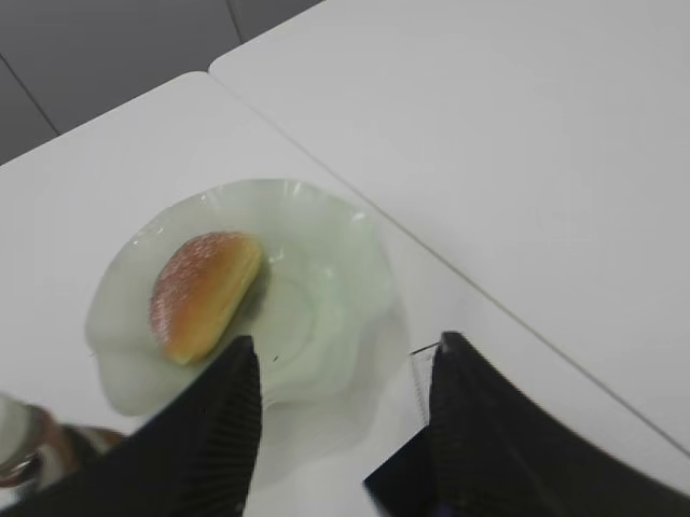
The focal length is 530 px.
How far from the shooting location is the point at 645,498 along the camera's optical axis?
0.202ft

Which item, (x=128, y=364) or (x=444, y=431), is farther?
(x=128, y=364)

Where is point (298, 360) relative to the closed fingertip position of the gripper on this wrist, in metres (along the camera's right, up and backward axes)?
(-0.035, -0.065, -0.271)

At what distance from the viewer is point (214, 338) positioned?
0.38 metres

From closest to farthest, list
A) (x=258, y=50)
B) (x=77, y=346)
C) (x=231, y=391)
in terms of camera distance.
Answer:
(x=231, y=391) < (x=77, y=346) < (x=258, y=50)

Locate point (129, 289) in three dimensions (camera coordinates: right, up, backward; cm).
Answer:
(-16.5, -3.9, -40.3)

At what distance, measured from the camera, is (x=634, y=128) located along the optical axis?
19.33 inches

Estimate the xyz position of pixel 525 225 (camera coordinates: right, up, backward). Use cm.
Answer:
(14.7, 1.0, -43.9)

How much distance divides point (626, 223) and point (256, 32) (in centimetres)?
96.6

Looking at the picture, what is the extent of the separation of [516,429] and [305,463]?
11.66 inches

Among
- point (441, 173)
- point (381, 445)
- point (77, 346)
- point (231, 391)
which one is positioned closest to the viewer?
point (231, 391)

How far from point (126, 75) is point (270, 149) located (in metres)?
0.69

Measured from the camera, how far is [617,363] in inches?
13.97

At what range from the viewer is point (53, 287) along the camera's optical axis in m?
0.48

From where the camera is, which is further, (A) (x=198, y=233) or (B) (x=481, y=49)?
(B) (x=481, y=49)

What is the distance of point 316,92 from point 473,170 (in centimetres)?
22.4

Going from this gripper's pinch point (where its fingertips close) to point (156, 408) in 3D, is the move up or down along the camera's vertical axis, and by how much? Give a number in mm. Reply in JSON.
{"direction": "down", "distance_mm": 86}

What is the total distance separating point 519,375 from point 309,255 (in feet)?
0.61

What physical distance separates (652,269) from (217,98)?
0.49 m

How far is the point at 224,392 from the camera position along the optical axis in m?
0.09

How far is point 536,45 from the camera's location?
1.969 ft

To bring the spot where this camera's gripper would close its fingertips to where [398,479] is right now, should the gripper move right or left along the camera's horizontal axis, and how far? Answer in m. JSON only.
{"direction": "right", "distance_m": 0.024}

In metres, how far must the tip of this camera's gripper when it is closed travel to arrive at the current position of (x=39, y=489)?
0.20

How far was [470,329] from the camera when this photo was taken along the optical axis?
0.39 metres

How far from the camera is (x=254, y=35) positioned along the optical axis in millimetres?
1171

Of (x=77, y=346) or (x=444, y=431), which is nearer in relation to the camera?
(x=444, y=431)

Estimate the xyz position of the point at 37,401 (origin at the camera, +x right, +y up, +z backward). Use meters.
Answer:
(-0.237, -0.125, -0.407)
